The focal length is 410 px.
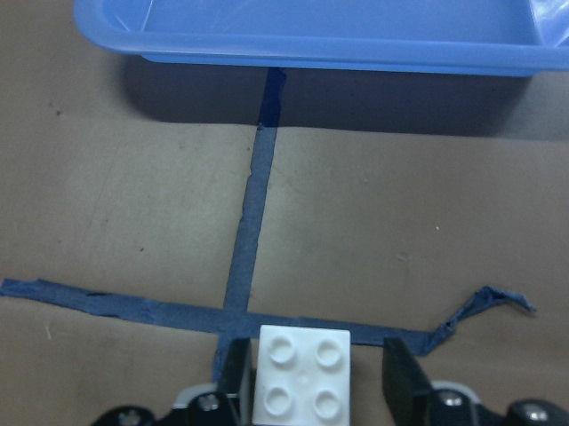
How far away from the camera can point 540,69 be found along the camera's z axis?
17.9 centimetres

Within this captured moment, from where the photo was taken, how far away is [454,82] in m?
0.22

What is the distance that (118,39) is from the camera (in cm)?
19.1

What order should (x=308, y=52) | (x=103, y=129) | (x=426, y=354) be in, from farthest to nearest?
1. (x=103, y=129)
2. (x=308, y=52)
3. (x=426, y=354)

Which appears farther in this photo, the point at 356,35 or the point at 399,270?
the point at 356,35

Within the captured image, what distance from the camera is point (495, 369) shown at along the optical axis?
15.9cm

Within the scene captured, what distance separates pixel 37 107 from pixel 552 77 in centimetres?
27.3

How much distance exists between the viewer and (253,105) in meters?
0.21

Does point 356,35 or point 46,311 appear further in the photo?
point 356,35

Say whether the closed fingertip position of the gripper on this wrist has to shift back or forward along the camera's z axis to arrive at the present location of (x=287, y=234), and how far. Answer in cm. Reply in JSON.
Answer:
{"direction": "forward", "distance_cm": 2.4}

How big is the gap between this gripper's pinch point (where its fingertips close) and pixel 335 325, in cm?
1.6

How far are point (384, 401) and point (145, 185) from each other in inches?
5.52

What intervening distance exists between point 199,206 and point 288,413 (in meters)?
0.10

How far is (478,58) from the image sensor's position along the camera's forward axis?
0.18m

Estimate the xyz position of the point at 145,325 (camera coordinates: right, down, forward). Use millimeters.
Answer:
(-58, 46, 170)

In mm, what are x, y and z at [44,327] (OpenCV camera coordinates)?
(-101, 47, 171)

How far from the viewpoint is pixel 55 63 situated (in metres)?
0.23

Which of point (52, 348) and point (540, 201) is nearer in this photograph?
point (52, 348)

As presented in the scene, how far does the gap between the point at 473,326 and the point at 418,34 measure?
159 mm

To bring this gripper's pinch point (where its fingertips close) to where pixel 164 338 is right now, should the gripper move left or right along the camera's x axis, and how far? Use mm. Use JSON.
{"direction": "left", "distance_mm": 61}

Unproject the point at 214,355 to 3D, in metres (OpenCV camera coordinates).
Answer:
(-0.028, 0.057, 0.164)

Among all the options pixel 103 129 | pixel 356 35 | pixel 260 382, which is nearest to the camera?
pixel 260 382

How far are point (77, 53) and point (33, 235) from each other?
0.11 m

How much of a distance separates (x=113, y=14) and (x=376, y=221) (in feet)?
0.56

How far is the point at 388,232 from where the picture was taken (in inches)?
7.23

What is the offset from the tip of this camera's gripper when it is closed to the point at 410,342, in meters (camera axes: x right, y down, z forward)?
(0.037, -0.006, 0.004)

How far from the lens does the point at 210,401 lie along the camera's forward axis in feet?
0.36
